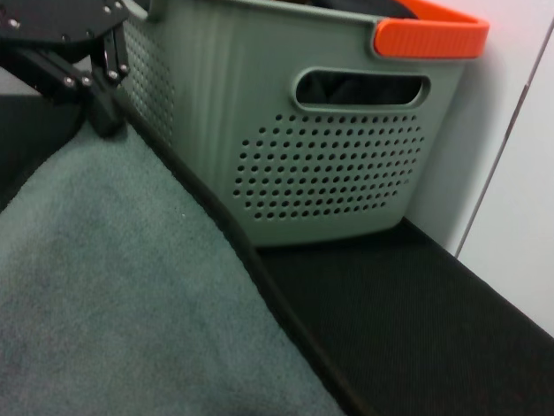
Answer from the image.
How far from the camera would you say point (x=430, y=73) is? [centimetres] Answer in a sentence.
From the viewpoint of this photo, point (x=430, y=73) is 39.5cm away.

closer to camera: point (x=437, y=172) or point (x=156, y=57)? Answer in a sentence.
Between point (x=156, y=57) and point (x=437, y=172), the nearer to the camera turns out to be point (x=156, y=57).

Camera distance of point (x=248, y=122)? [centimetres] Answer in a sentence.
The z-distance from the camera to point (x=248, y=122) is 36.1cm.

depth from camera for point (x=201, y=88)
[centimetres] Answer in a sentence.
In this image, the depth of point (x=201, y=88) is roughly 35.0cm.

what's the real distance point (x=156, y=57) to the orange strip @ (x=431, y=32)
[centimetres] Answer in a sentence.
Measured in 3D, the distance from point (x=156, y=57) to the orange strip @ (x=431, y=32) is 19.3cm.

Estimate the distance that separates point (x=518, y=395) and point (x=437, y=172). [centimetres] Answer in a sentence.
Measured in 3D, the distance from point (x=518, y=395) to point (x=437, y=172) is 21.8cm.

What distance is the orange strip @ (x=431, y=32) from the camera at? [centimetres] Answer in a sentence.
The range from the camera to the orange strip @ (x=431, y=32) is 36.7cm.

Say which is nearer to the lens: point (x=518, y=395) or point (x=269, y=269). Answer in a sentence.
The nearer to the camera, of point (x=518, y=395) and point (x=269, y=269), is point (x=518, y=395).

